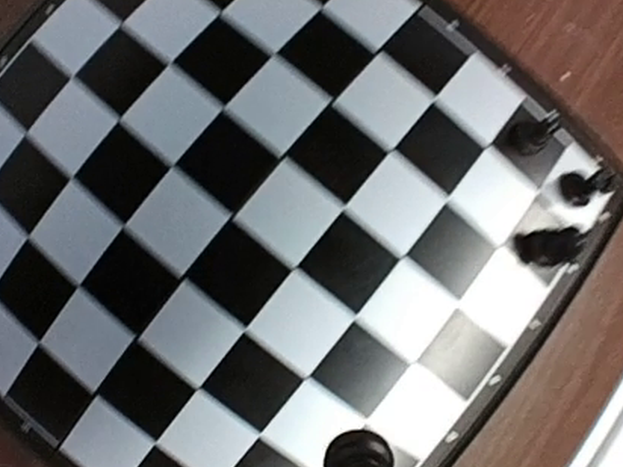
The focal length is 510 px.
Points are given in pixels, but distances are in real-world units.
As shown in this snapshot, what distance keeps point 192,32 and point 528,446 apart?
250mm

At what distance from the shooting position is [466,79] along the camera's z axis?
0.700 ft

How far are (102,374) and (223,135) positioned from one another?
110 millimetres

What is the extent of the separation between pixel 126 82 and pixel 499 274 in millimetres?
180

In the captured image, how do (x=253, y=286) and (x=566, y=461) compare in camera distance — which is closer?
(x=253, y=286)

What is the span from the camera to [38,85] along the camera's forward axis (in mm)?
198

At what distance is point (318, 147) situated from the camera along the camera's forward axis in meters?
0.21

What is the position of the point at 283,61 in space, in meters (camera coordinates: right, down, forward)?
(-0.013, -0.073, 0.207)

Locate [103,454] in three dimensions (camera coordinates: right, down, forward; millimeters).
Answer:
(-90, 93, 192)

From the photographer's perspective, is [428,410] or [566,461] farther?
[566,461]

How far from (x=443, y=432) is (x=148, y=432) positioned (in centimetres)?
12.5

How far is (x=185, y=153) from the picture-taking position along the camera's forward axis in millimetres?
201

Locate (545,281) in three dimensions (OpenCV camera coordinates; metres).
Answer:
(0.104, 0.022, 0.210)

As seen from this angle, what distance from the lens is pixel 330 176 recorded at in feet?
0.67

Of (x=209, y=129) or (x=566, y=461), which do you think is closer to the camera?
(x=209, y=129)

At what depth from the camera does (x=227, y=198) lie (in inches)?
7.94

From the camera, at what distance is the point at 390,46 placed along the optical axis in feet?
0.69

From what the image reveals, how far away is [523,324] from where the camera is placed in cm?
20.8

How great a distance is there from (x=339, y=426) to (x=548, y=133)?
0.506ft

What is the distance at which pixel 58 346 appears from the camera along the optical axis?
19.3 centimetres

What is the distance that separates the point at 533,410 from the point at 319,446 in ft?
0.35
